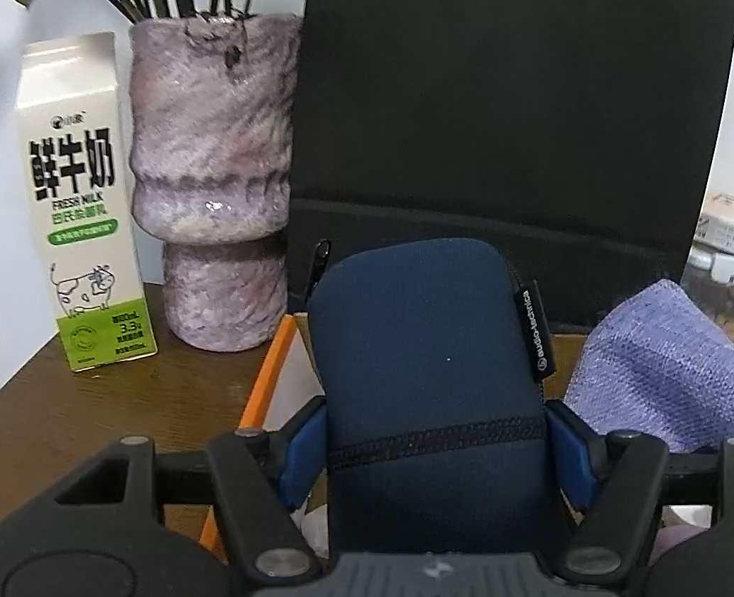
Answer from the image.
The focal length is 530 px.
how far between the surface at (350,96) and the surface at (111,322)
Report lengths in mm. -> Around 233 mm, point to point.
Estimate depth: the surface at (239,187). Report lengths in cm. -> Close to 32.8 cm.
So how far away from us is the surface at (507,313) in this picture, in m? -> It's roughly 0.150 m from the lens.
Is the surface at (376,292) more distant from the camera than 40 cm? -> No.
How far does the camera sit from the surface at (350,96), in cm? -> Close to 29.2 cm.
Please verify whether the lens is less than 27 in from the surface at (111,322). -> Yes.
